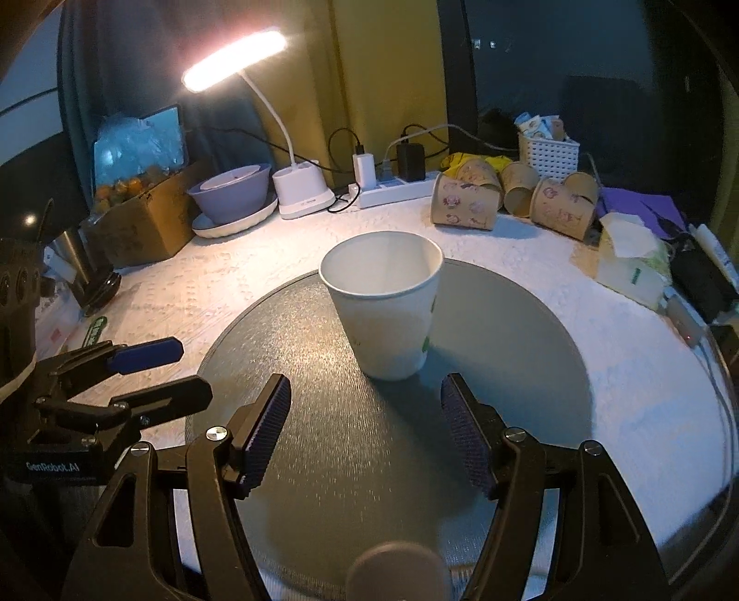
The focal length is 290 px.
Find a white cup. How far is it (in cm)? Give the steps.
Location: (381, 278)
Opposite edges: (362, 371), (387, 231)
Apparent size = √((387 − 362)² + (371 − 231)²) = 142 px
Real size ≈ 9.5 cm
Distance = focal length × real size ÷ apparent size = 290 × 9.5 ÷ 142 = 19.4 cm
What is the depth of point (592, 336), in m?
0.19
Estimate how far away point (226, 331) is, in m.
0.26
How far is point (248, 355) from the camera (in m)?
0.23
